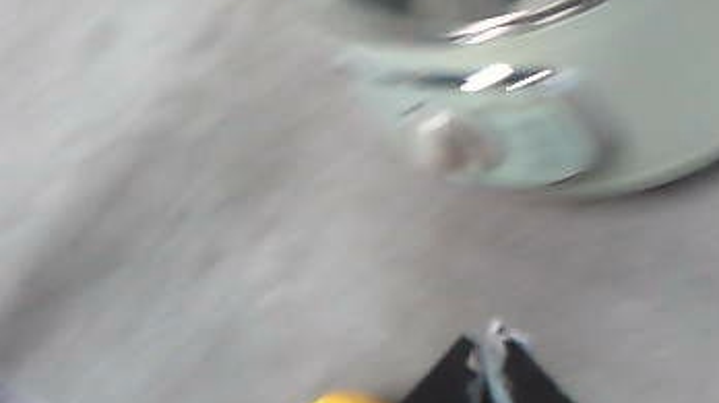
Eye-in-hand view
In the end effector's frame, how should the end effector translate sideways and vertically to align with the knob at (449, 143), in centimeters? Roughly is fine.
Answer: Shift 2 centimeters to the left and 5 centimeters down.
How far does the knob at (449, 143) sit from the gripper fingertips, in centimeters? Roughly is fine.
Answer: About 25 centimeters from the knob at (449, 143).
